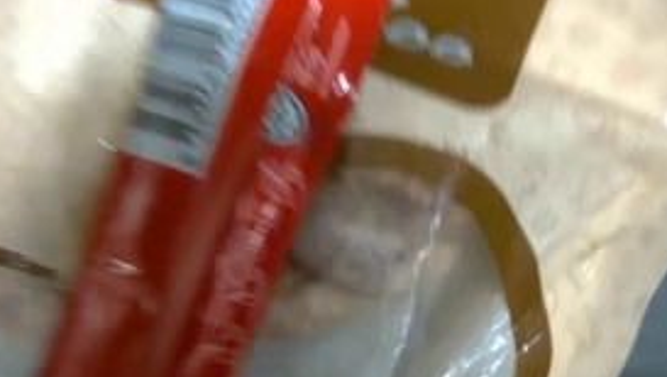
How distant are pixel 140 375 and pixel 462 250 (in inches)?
2.02

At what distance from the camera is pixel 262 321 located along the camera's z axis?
0.117 m

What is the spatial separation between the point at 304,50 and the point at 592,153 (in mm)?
50

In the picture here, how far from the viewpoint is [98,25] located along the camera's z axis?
0.437 feet

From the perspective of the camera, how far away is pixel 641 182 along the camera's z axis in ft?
0.427

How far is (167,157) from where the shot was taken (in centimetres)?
11.5

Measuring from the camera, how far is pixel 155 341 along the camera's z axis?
111 mm

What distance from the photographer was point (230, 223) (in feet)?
0.372

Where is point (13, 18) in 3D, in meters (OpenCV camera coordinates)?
(-0.056, -0.030, 0.141)

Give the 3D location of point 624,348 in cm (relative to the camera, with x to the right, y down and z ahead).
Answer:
(4.9, 2.7, 13.1)

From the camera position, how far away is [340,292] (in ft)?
0.391

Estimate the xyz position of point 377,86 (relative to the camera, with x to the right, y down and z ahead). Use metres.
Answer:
(0.007, -0.015, 0.122)

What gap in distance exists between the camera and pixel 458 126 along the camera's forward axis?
4.88 inches

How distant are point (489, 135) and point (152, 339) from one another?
0.060 meters

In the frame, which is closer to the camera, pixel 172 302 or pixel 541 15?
pixel 172 302

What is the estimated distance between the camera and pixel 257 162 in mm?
115

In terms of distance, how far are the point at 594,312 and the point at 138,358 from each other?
0.072m

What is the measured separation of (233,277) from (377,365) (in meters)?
0.026

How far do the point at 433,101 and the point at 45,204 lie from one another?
65 mm
